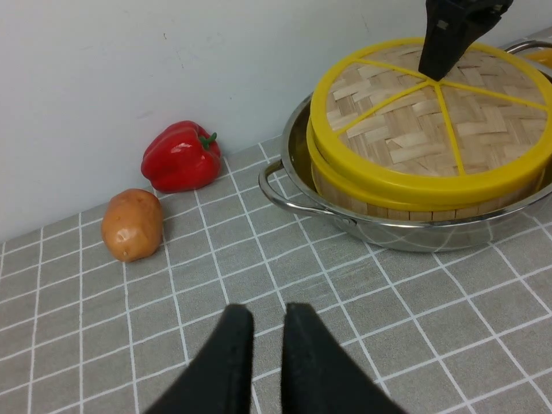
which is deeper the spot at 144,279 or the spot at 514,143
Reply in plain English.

Farther: the spot at 144,279

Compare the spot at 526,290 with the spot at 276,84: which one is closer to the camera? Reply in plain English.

Pretty sure it's the spot at 526,290.

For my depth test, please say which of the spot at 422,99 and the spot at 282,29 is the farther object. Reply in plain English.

Probably the spot at 282,29.

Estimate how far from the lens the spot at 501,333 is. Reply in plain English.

Estimated at 40 centimetres.

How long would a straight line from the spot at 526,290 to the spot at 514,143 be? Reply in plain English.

Around 12 centimetres.

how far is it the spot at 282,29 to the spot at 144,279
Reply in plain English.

The distance is about 32 centimetres.

